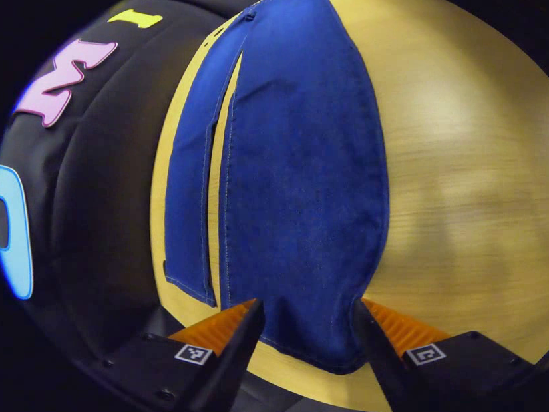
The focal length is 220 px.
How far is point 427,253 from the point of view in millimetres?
107

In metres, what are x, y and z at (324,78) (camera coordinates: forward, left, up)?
(0.162, -0.041, 0.135)

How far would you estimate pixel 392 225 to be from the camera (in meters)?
0.12

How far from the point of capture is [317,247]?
15.6 centimetres

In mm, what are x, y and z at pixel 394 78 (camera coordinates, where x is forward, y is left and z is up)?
(123, -91, 120)

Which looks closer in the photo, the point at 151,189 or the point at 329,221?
the point at 329,221

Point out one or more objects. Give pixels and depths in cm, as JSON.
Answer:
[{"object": "wooden table", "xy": [484, 184], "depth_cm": 8.2}]

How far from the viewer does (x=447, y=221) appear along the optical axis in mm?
99

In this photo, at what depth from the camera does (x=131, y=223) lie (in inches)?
17.46

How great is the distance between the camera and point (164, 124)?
1.606ft

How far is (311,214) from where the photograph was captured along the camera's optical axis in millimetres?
162

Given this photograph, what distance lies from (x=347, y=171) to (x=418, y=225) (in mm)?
66

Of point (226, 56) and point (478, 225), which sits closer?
point (478, 225)

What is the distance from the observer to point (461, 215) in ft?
0.30

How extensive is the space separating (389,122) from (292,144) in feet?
0.28

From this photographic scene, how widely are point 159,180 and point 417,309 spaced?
1.722 feet

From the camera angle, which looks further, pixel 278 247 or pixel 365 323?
pixel 278 247

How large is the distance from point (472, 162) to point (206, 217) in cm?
29.0
